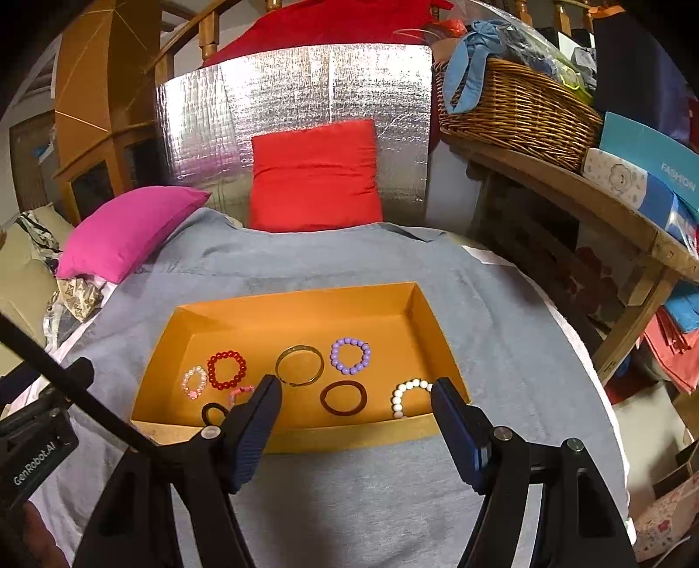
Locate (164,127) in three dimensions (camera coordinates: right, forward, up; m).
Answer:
(-0.718, 0.646, 0.681)

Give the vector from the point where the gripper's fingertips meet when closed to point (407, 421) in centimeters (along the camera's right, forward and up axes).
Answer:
(4.7, 9.3, -6.6)

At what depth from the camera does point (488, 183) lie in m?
0.850

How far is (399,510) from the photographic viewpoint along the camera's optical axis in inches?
7.92

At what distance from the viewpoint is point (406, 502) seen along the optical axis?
0.681 ft

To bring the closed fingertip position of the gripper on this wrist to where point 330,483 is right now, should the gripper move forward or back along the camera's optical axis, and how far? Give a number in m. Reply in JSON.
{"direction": "forward", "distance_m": 0.096}

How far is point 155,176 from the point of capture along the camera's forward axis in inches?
30.12

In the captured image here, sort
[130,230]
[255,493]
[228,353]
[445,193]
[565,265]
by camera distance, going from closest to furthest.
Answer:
[255,493] < [228,353] < [130,230] < [565,265] < [445,193]

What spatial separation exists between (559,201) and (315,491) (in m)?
0.565

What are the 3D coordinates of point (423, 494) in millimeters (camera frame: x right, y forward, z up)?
(69, 212, -185)

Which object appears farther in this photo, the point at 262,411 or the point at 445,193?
the point at 445,193

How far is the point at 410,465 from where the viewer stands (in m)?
0.238

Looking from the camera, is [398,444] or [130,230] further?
[130,230]

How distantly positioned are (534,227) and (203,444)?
93.4 centimetres

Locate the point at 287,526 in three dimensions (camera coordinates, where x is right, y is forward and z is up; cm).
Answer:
(-6.3, 18.7, -20.9)

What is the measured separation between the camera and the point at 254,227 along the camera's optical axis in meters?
0.734

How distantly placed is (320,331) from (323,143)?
2.146ft

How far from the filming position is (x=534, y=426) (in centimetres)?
25.2

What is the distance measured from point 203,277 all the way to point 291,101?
0.656 metres

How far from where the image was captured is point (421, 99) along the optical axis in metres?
0.657

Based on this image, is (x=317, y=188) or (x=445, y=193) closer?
(x=317, y=188)

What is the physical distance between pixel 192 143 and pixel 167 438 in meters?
0.984

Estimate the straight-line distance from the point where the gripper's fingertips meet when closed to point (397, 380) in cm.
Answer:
20.3

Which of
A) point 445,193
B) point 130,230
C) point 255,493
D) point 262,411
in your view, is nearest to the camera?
point 262,411

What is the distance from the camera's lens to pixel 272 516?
194 mm

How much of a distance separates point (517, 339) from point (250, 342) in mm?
407

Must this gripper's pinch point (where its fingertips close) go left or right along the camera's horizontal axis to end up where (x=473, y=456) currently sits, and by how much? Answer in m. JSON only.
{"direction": "right", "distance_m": 0.035}
